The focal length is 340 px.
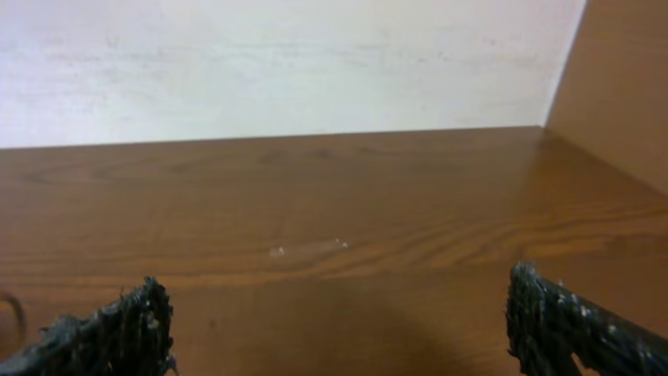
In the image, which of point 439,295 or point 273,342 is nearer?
point 273,342

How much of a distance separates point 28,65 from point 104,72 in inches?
3.99

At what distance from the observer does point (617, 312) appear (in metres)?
0.29

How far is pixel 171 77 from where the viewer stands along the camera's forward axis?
534 millimetres

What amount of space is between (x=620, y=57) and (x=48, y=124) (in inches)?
35.85

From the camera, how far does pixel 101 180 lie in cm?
46.9

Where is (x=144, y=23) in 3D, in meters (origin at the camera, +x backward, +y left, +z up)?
(-0.491, 0.273, 0.238)

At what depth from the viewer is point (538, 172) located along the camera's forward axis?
1.684 ft

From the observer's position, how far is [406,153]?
0.56 metres

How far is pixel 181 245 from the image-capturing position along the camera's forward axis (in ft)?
1.17

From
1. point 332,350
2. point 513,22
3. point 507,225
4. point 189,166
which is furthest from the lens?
point 513,22

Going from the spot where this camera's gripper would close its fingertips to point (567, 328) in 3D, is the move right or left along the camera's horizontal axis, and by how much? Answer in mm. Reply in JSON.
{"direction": "right", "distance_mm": 51}

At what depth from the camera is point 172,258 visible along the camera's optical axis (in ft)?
1.12

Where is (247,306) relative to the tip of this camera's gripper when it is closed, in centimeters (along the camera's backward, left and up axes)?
(-19.9, 7.2, -7.0)

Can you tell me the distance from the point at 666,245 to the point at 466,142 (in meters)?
0.30

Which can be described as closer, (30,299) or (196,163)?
(30,299)

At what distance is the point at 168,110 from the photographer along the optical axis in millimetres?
559

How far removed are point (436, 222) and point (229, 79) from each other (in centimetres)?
39.1

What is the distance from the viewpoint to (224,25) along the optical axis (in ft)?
1.67

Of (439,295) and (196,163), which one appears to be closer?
(439,295)

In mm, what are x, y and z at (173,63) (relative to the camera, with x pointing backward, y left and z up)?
(-523, 244, 191)

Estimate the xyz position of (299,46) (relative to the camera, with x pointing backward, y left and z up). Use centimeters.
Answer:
(-53.9, 5.1, 22.3)

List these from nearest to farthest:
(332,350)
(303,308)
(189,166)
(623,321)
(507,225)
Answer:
(623,321), (332,350), (303,308), (507,225), (189,166)

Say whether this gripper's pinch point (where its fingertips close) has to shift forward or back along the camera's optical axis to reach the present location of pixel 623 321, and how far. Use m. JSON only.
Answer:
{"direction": "back", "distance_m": 0.031}

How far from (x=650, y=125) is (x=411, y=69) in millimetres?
355

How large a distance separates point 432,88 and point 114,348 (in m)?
0.62

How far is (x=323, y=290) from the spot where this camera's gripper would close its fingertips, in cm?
22.3
